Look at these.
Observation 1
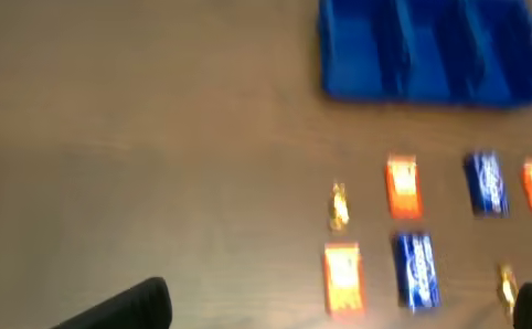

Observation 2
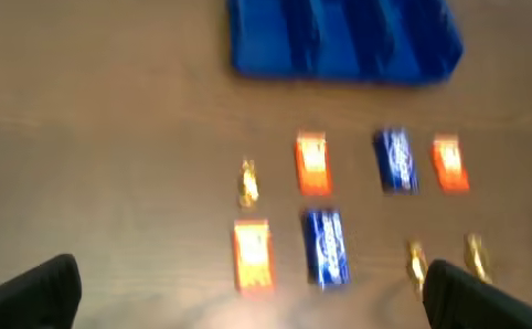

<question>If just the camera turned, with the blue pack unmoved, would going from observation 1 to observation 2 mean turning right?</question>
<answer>Yes.</answer>
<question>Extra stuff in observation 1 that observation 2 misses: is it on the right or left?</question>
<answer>Left.</answer>
